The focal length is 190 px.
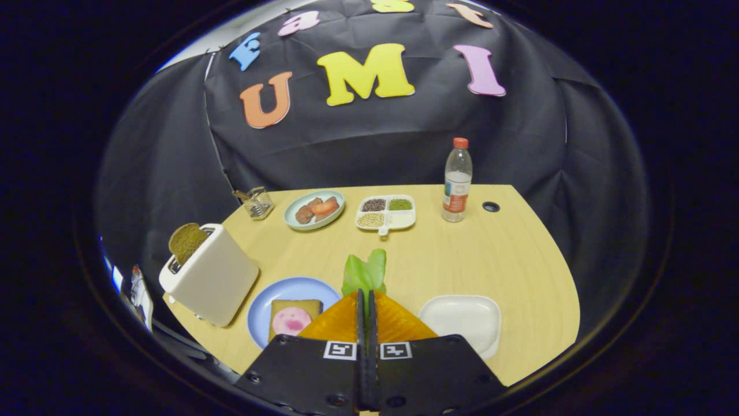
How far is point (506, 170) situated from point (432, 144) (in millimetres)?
375

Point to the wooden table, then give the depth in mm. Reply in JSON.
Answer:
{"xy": [502, 255], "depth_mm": 322}

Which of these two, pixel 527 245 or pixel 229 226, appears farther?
pixel 229 226

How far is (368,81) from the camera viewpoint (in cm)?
55.0

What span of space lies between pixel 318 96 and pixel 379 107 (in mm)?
270

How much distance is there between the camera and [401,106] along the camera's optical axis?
599 millimetres

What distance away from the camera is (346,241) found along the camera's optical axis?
45.0cm

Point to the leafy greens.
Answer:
(365,273)

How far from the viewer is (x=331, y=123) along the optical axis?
0.68m

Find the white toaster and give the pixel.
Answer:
(211, 281)

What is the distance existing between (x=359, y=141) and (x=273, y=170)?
471 mm

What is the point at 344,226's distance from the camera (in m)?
0.50

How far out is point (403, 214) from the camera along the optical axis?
48.9cm

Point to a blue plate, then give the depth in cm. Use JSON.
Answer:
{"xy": [277, 292], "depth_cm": 30.7}

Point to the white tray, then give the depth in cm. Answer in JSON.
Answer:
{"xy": [461, 317], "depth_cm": 22.8}

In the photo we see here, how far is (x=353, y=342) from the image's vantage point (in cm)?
6.8

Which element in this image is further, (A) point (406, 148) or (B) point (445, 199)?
(A) point (406, 148)

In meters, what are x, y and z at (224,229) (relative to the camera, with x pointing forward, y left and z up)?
(0.280, 0.303, -0.041)

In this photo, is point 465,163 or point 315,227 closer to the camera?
point 465,163

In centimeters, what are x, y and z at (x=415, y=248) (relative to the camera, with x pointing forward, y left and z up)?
(39.7, -9.1, -9.3)

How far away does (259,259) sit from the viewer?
42.4cm

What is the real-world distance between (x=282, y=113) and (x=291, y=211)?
536 mm

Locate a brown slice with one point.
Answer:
(186, 241)
